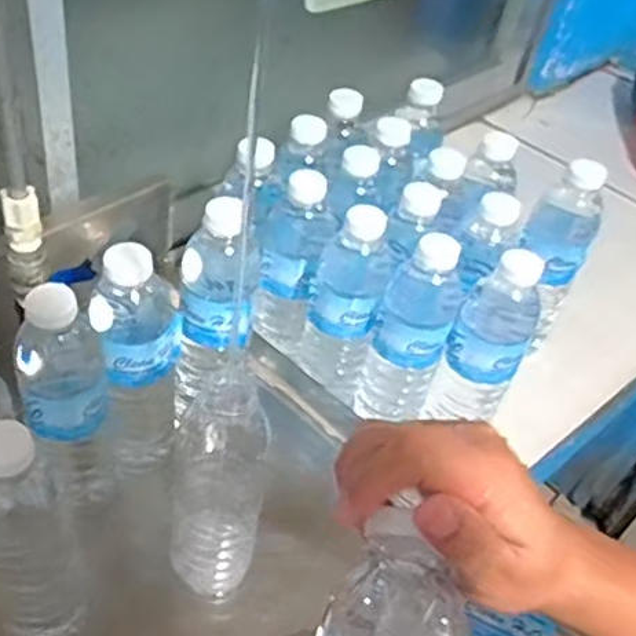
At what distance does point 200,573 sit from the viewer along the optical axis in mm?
551

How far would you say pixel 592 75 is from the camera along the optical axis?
1329 mm

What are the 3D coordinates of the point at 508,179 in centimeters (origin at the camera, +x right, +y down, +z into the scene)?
(17.4, -12.6, 80.7)

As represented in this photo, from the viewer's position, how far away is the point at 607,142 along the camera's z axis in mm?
1203

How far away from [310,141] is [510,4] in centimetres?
68.7

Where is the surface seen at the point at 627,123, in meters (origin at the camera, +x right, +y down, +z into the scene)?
(0.417, -0.261, 1.216)

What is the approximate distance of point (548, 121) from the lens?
3.932 feet

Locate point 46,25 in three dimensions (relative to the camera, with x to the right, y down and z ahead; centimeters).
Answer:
(-21.6, -22.7, 62.9)

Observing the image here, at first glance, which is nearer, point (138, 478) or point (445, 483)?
point (445, 483)

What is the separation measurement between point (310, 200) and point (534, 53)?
69.3 cm

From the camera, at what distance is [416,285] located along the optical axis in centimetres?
67.8

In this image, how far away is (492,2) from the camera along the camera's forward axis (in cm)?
131.1

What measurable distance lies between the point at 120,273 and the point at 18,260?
0.403ft

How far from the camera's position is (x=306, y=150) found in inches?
29.39

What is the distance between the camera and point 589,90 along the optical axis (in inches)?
50.56

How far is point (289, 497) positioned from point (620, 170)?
729 mm

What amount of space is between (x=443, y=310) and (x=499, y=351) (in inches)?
2.25

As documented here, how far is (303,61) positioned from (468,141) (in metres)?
0.36

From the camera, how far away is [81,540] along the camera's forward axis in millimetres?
587
